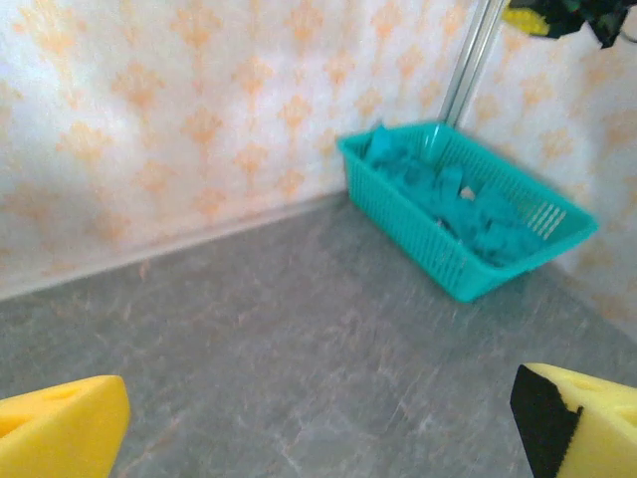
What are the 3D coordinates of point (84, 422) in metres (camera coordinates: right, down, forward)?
(-0.046, 0.037, 0.079)

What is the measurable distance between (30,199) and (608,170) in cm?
78.5

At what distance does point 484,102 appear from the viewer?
28.11 inches

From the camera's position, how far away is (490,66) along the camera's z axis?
0.686 metres

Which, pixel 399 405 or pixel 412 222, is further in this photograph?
pixel 412 222

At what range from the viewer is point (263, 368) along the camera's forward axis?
1.460 ft

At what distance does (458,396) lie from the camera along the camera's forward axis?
44.9cm

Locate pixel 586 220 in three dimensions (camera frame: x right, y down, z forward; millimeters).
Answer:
(399, -28, 566)

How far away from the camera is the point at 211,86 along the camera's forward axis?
1.616 ft

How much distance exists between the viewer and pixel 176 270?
53.7 centimetres

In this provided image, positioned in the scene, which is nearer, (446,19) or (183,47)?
(183,47)

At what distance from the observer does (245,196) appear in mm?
632

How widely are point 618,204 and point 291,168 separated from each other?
501 millimetres

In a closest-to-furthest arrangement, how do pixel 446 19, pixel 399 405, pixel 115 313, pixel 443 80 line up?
pixel 399 405 → pixel 115 313 → pixel 446 19 → pixel 443 80

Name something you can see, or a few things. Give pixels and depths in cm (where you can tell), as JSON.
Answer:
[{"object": "teal mesh basket", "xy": [453, 274]}, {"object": "metal corner post", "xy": [472, 60], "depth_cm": 69.0}, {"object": "crumpled teal t-shirt", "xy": [453, 198], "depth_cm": 69.5}]

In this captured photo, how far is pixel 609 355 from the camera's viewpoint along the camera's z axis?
1.711 ft

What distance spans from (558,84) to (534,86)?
38 millimetres

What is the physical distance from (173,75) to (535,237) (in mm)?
581
